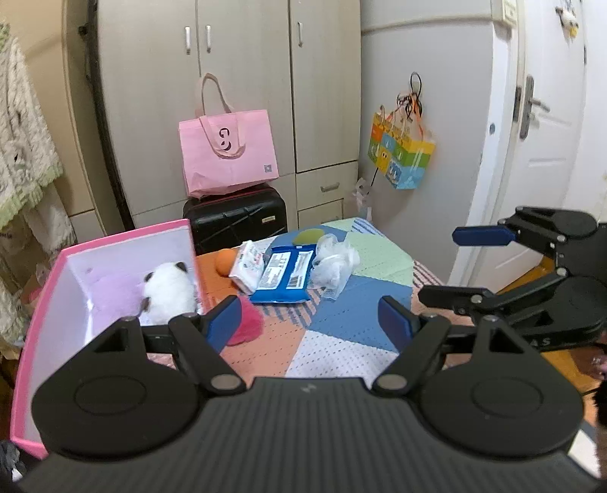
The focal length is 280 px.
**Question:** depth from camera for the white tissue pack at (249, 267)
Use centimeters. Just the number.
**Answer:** 40.4

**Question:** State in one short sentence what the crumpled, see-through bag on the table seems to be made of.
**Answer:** It seems to be made of thin plastic.

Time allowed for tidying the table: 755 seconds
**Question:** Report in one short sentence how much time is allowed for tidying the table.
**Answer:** The time allowed is 755 seconds.

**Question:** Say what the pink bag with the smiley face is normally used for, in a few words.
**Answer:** Carrying belongings or shopping

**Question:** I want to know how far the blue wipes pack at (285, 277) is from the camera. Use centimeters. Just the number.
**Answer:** 39.9

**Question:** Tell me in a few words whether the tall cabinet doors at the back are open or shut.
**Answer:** They are shut

